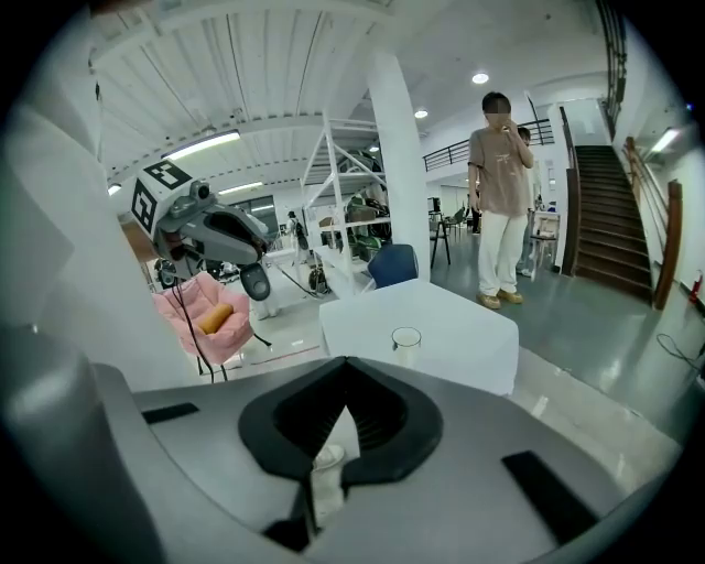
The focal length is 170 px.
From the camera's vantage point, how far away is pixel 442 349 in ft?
1.521

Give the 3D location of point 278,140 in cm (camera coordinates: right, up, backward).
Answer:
(-155.3, 290.5, -272.2)

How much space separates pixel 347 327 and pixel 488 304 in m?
1.261

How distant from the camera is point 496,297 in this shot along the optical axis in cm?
115.2

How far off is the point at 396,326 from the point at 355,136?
1735 millimetres

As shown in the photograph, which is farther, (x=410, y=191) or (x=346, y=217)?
(x=346, y=217)

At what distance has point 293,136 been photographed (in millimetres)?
2697

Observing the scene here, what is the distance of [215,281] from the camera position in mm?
1494

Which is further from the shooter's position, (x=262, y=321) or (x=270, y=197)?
(x=270, y=197)

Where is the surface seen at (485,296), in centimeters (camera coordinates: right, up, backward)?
(113.9, -15.4, -120.4)

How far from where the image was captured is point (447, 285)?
1.729 metres

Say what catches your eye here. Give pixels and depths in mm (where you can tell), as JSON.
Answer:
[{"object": "blue chair", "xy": [392, 266], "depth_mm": 1314}, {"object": "person", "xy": [498, 186]}, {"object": "stairs", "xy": [605, 220]}]

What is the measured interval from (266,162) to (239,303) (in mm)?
4155

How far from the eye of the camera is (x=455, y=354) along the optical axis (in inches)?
17.06

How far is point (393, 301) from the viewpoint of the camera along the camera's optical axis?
806 mm

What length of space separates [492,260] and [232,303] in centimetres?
231.6

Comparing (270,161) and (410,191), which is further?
(270,161)

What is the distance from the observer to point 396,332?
0.448 m
